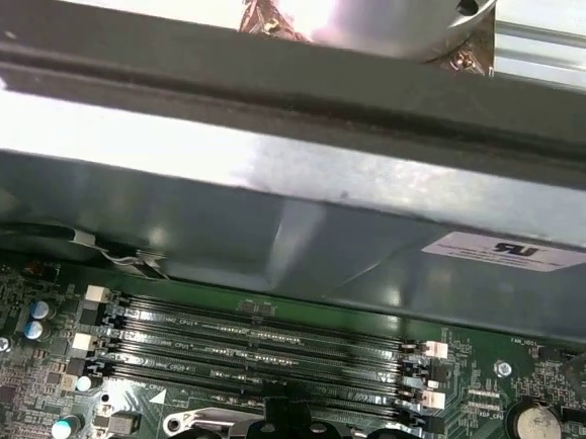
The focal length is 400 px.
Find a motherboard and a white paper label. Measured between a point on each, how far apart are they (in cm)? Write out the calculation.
Motherboard: pixel (74, 366), depth ≈ 16.3 cm
White paper label: pixel (458, 245), depth ≈ 8.6 cm
Gap in the image plane ≈ 12.9 cm
Depth gap = 16.3 − 8.6 = 7.7 cm
Total distance = √(gap in the image plane² + depth gap²) = √(12.9² + 7.7²) = 15.0 cm
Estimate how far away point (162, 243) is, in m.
0.15
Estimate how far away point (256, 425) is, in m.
0.11
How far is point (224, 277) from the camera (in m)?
0.17
